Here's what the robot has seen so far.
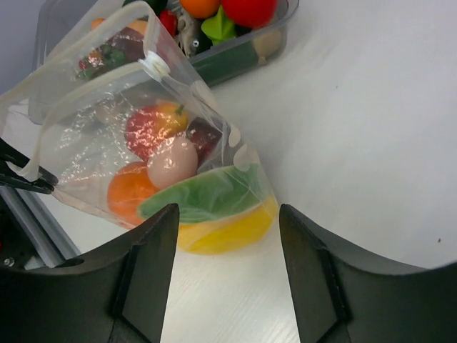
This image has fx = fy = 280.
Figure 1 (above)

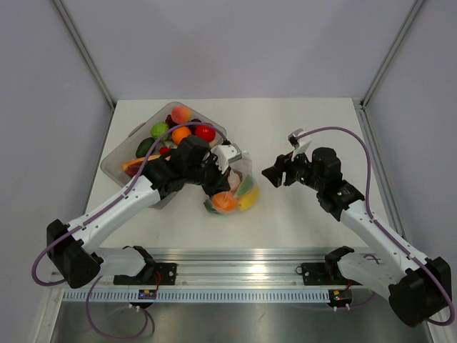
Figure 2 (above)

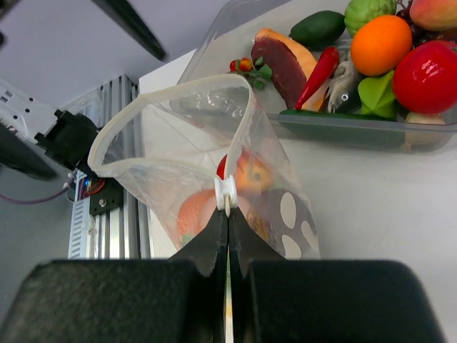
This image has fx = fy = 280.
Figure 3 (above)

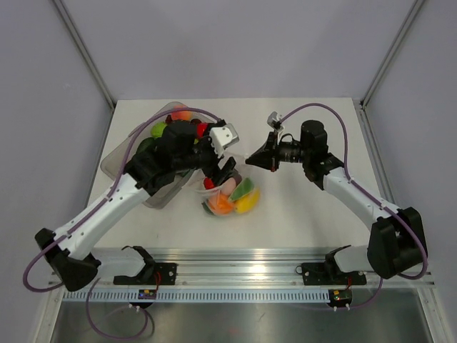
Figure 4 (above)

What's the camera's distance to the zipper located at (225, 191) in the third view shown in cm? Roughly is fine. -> Around 13 cm
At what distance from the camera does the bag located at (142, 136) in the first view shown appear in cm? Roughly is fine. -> Around 26 cm
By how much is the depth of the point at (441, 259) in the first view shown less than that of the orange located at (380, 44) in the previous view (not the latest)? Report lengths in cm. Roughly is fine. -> 8 cm
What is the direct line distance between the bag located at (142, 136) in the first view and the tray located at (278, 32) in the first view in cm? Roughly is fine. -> Around 24 cm
